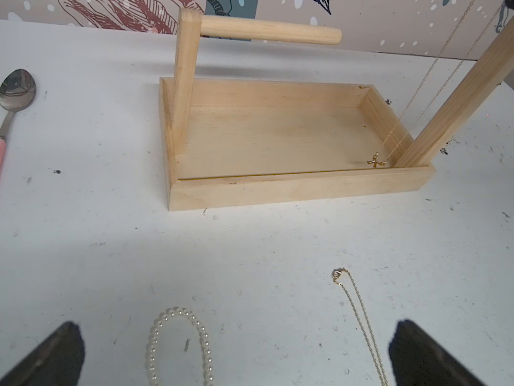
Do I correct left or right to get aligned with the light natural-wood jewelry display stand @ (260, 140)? right
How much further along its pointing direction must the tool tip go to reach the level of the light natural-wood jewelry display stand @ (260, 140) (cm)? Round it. 29 cm
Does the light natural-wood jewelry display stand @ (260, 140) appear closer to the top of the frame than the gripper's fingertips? yes
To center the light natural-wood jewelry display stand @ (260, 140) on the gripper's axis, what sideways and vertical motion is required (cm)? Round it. 3 cm to the right; 8 cm down
